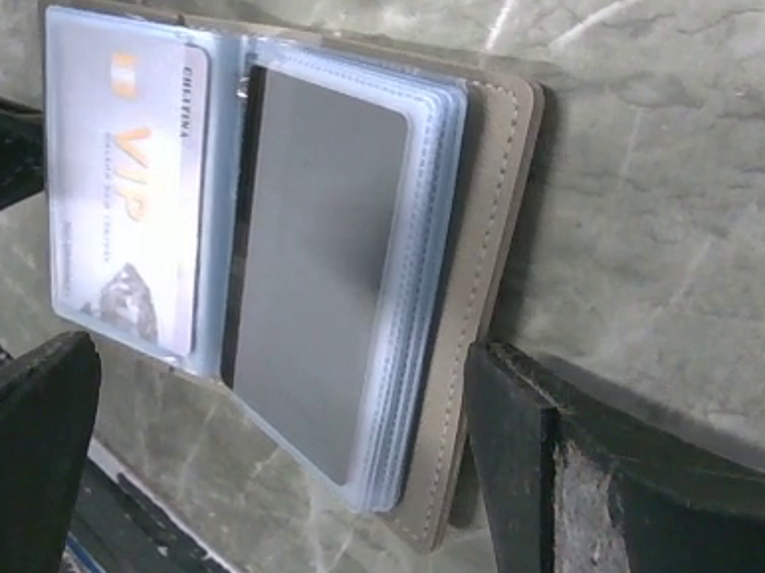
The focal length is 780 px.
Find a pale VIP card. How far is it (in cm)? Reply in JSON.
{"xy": [129, 92], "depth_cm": 20.4}
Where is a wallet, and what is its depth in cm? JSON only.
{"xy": [284, 203], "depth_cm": 17.7}
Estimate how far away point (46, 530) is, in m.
0.123
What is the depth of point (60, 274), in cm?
23.8
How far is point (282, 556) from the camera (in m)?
0.227
